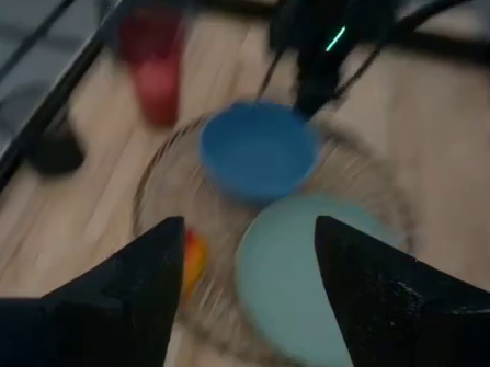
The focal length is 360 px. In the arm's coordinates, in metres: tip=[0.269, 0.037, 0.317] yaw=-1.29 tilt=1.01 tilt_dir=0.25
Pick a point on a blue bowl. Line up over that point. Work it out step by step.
Blue bowl: pixel (260, 144)
Spot straight below the gripper: below the picture
Offset right in the picture ≈ 0.056 m
Offset up in the picture ≈ 0.297 m
Picture right, in the arm's axes = (cos(yaw), sin(yaw)) = (cos(-1.29), sin(-1.29)) = (0.277, -0.961)
Picture up, in the arm's axes = (-sin(yaw), cos(yaw)) = (0.961, 0.277)
Move = offset right × picture right + offset up × picture up = 0.056 × (0.277, -0.961) + 0.297 × (0.961, 0.277) = (0.301, 0.028) m
Target = tip + move = (0.269, 0.037) + (0.301, 0.028) = (0.570, 0.065) m
Distance to move = √(0.301² + 0.028²) = 0.302 m
Lined up to begin with (within 0.02 m)? 0.302 ≥ 0.02, so no
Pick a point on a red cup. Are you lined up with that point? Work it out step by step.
Red cup: pixel (152, 26)
Spot straight below the gripper: below the picture
Offset right in the picture ≈ -0.098 m
Offset up in the picture ≈ 0.393 m
Picture right, in the arm's axes = (cos(yaw), sin(yaw)) = (cos(-1.29), sin(-1.29)) = (0.277, -0.961)
Picture up, in the arm's axes = (-sin(yaw), cos(yaw)) = (0.961, 0.277)
Move = offset right × picture right + offset up × picture up = -0.098 × (0.277, -0.961) + 0.393 × (0.961, 0.277) = (0.351, 0.203) m
Target = tip + move = (0.269, 0.037) + (0.351, 0.203) = (0.620, 0.240) m
Distance to move = √(0.351² + 0.203²) = 0.405 m
Lined up (within 0.02 m)? 0.405 ≥ 0.02, so no
